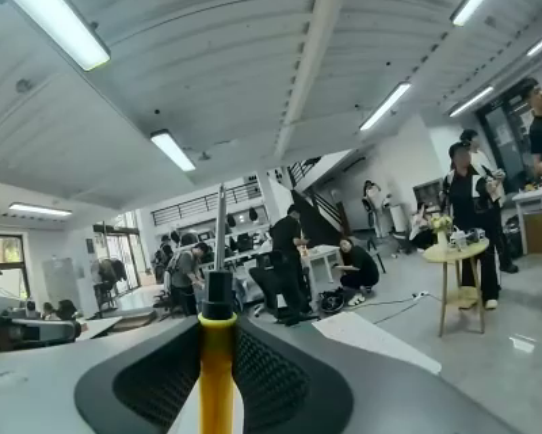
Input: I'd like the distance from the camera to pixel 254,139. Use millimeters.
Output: 3422 mm
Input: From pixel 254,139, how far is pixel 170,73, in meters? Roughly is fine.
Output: 2.04 m
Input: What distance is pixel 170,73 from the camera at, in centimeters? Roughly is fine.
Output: 147 cm
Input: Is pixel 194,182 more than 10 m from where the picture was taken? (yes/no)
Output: No
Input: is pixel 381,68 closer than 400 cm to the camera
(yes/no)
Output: Yes
